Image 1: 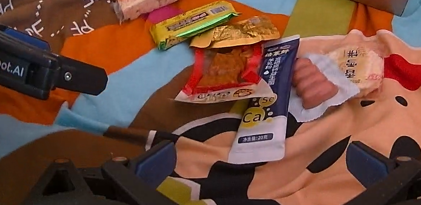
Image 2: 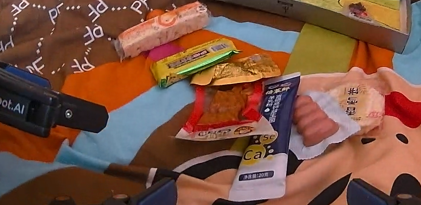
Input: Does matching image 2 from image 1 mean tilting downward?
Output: no
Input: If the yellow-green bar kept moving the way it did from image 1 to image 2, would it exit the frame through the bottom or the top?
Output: the bottom
